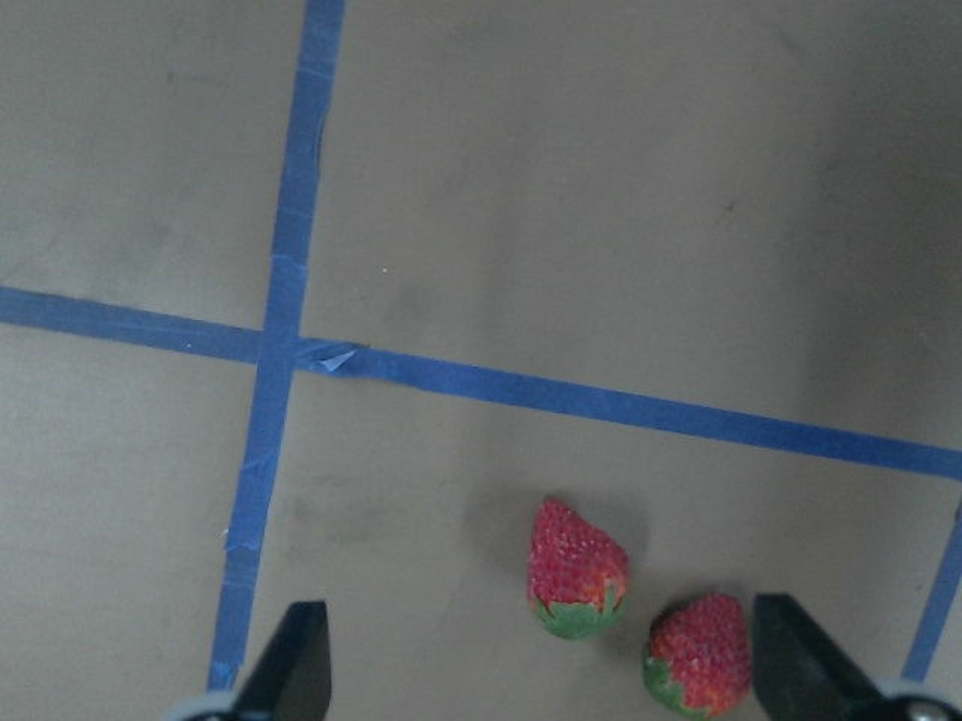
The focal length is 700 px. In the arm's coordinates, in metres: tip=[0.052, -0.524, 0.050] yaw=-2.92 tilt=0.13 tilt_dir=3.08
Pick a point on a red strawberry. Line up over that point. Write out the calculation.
Red strawberry: at (576, 564)
Where the gripper would land: (500, 523)
Gap right in the image ≈ 0.018 m
Gap up in the image ≈ -0.004 m
Image right, in the arm's axes = (cos(yaw), sin(yaw)) = (cos(-2.92), sin(-2.92)) = (-0.976, -0.220)
Image up, in the arm's axes = (-sin(yaw), cos(yaw)) = (0.220, -0.976)
Move = gap right × image right + gap up × image up = 0.018 × (-0.976, -0.220) + (-0.004) × (0.220, -0.976) = (-0.018, 0.000) m
New position = tip + move = (0.052, -0.524) + (-0.018, 0.000) = (0.034, -0.524) m
Length of the move = √((-0.018)² + 0.000²) = 0.018 m
Lined up to begin with (within 0.02 m)? 0.018 < 0.02, so yes
